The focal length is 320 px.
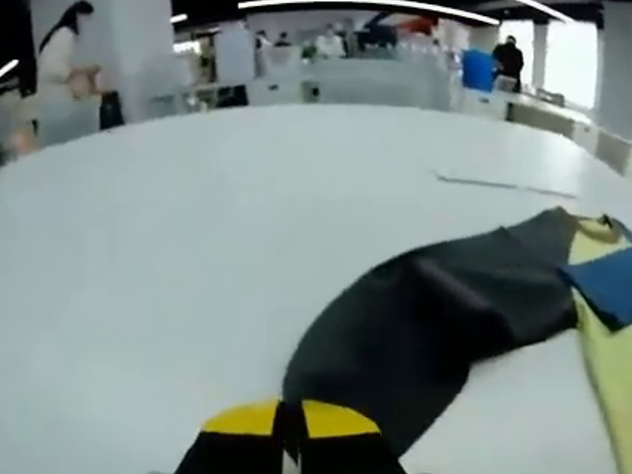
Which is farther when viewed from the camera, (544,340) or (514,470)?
(544,340)

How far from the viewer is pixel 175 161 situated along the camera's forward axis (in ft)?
1.81

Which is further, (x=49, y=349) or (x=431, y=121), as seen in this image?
(x=431, y=121)

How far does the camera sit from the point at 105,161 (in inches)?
24.83

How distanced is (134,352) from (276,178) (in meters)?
0.30

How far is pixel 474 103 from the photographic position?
2.00 metres

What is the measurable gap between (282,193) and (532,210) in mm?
343

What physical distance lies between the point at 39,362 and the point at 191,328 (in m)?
0.16

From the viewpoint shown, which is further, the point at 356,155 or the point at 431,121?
the point at 431,121

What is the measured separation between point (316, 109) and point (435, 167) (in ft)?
1.68

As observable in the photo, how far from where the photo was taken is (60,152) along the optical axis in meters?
0.82

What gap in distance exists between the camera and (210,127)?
75.0 centimetres

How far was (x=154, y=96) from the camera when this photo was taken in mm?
2186

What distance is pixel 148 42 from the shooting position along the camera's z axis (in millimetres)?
2035

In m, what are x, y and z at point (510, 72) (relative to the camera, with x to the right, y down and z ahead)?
(2.522, -2.165, 3.097)

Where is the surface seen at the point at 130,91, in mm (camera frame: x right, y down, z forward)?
(-1418, -1197, 2001)

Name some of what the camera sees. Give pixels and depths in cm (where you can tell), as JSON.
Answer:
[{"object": "thin pale strip", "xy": [500, 182], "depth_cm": 42.8}, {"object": "dark grey sleeve", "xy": [424, 327]}]

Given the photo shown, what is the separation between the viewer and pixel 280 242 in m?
0.32
